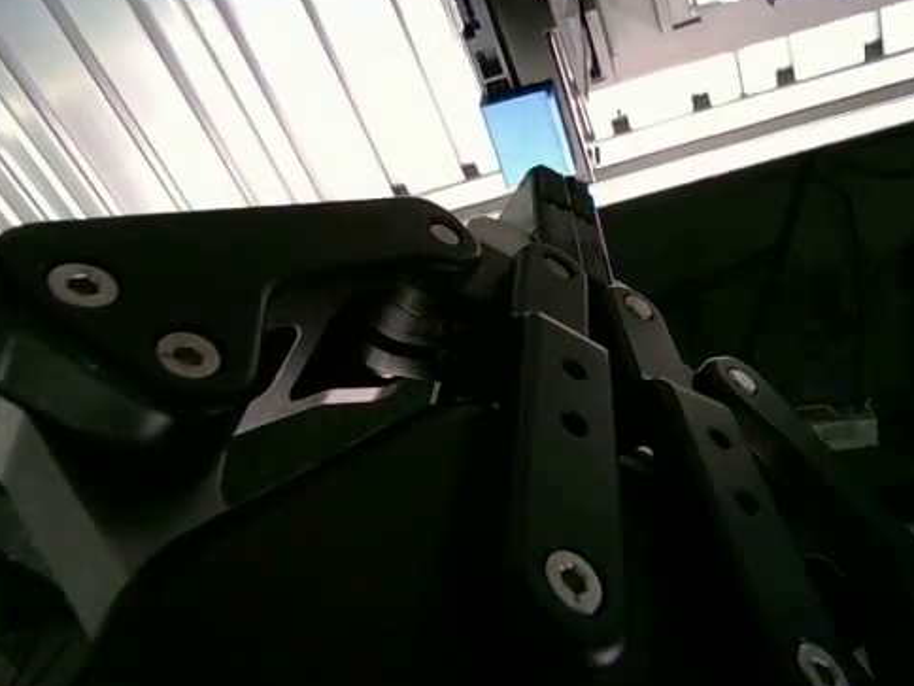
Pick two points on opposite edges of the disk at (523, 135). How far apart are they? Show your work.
Real span ≈ 2.0 cm
Edge pixels: (493, 143), (563, 125)
Span in the image = √((563 - 493)² + (143 - 125)²) = 72 px
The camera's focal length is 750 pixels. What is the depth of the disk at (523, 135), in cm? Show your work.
Distance = focal length × real span / span in the image = 750 × 2.0 / 72 = 20.8 cm
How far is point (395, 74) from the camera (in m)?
0.361
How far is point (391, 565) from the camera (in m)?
0.067
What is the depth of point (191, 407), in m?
0.069
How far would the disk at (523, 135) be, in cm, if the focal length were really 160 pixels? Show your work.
Distance = focal length × real span / span in the image = 160 × 2.0 / 72 = 4.4 cm
